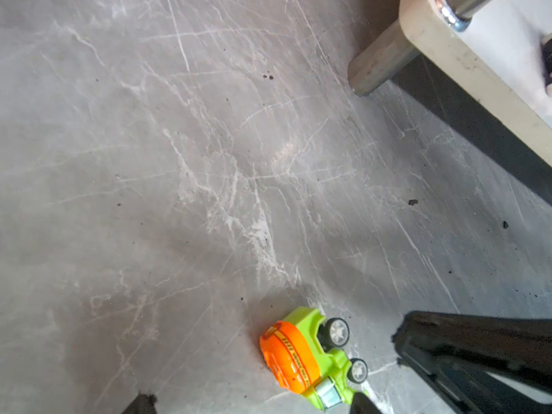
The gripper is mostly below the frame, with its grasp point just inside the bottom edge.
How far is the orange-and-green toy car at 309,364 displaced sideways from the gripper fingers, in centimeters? Right by 2.8 cm
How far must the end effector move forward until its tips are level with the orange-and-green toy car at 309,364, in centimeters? 3.6 cm
